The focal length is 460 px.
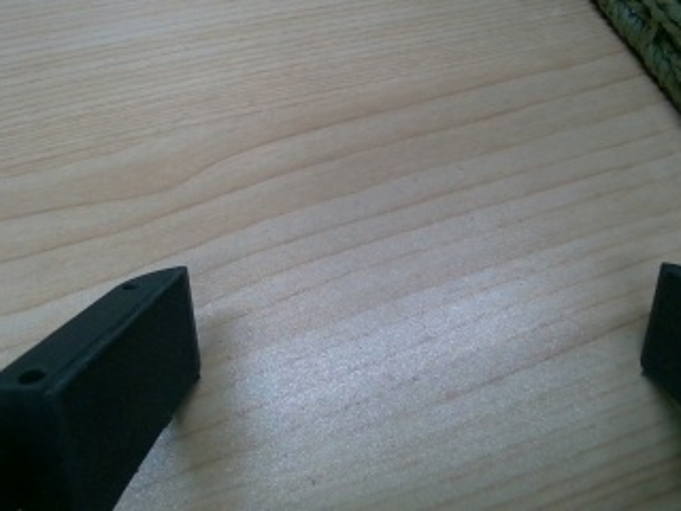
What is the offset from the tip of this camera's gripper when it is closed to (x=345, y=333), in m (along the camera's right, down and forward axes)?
(-0.015, 0.014, 0.019)

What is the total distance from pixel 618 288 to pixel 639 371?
0.081ft

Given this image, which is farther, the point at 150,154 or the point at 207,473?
the point at 150,154

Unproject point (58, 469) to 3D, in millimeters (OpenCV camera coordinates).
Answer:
(-38, 29, 64)

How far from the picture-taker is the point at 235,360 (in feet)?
0.425

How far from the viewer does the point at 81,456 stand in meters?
0.067

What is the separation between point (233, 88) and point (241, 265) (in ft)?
0.226

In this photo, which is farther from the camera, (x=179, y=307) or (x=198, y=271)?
(x=198, y=271)

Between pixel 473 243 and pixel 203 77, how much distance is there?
0.113 meters

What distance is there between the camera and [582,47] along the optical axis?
17.2cm

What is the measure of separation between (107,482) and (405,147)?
12.3 centimetres

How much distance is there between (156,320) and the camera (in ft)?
0.271

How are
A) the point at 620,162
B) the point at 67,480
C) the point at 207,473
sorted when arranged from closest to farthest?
the point at 67,480 < the point at 207,473 < the point at 620,162

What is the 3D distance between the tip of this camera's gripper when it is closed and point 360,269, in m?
0.028

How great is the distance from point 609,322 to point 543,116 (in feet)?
0.248

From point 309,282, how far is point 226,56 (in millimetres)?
96

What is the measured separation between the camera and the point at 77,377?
6.5 cm

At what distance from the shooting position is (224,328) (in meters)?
0.133

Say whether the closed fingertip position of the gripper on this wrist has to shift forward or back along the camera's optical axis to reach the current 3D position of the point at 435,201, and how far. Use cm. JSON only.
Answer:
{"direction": "forward", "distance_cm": 3.4}

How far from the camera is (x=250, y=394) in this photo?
0.126 metres

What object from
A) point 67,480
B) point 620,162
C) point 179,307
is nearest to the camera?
point 67,480

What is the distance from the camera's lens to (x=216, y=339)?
0.433 ft

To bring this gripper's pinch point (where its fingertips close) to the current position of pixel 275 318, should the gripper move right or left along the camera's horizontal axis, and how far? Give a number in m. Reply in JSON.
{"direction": "left", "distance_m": 0.035}

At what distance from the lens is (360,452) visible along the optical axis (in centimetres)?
11.9

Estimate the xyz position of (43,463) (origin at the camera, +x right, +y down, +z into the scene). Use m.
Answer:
(-0.040, 0.028, 0.064)

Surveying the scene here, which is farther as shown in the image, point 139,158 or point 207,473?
point 139,158

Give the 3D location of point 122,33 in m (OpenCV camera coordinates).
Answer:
(-0.083, -0.085, 0.181)
